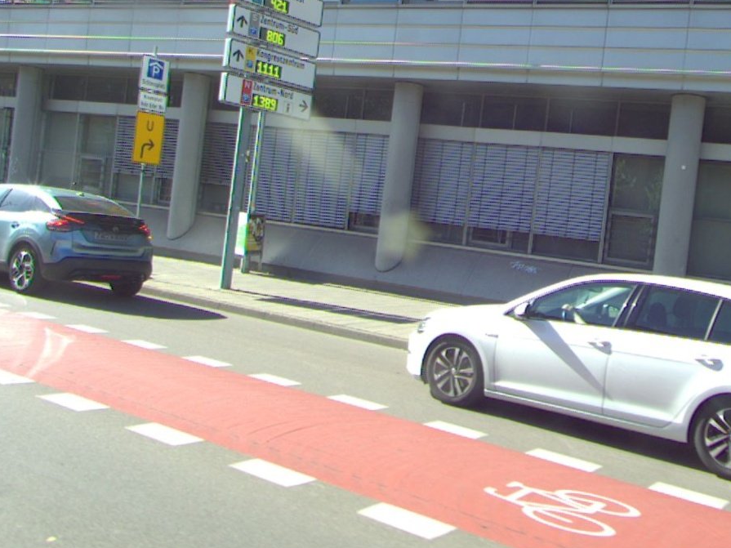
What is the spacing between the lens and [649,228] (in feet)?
49.9

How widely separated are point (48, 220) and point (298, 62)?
16.8ft

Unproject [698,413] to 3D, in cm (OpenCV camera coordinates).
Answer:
(256, 105, 594)

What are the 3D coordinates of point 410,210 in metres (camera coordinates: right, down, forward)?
(1.00, -1.33, 17.58)

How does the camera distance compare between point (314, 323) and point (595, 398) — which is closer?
point (595, 398)

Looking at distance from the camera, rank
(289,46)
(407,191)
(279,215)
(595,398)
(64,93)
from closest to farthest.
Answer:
(595,398)
(289,46)
(407,191)
(279,215)
(64,93)

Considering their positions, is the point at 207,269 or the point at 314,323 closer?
the point at 314,323

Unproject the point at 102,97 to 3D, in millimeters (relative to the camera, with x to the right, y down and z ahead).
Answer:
(-6964, -4613, 23085)

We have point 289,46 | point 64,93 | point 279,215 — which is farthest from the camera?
point 64,93

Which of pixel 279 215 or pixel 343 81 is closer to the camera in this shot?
pixel 343 81

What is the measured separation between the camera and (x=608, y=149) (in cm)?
1529

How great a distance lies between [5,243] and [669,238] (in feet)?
35.1

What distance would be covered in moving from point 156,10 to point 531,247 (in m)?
10.8

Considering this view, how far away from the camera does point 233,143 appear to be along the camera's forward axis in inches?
804

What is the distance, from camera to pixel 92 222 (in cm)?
1238

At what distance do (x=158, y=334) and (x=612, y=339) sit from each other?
5766 millimetres

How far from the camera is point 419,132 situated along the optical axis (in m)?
17.5

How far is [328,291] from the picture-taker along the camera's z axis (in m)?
16.3

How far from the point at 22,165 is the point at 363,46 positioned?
11442 millimetres

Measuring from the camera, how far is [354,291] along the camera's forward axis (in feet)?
54.6

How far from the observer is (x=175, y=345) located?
31.2 feet

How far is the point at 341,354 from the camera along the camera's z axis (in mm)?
9916

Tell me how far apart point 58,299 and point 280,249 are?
6972 millimetres
